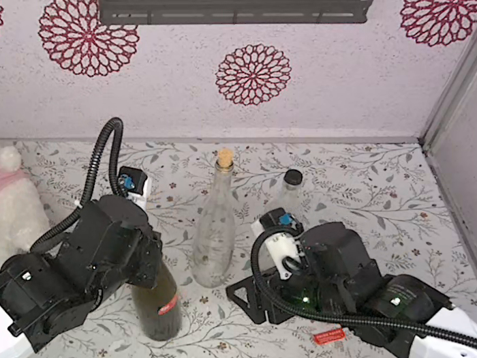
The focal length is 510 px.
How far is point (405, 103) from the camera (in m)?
1.20
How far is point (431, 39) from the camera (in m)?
1.08
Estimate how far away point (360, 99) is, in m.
1.20
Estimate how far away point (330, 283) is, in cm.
60.1
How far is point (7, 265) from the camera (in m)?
0.50
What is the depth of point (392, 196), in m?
1.13
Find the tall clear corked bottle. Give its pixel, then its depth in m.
(208, 267), 1.022 m
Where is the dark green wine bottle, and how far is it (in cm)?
(158, 309), 80.8 cm
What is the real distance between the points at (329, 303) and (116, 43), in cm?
71.3
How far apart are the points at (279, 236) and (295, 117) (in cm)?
62.4
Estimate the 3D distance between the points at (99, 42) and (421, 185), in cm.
78.8
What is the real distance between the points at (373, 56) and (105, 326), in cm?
80.4
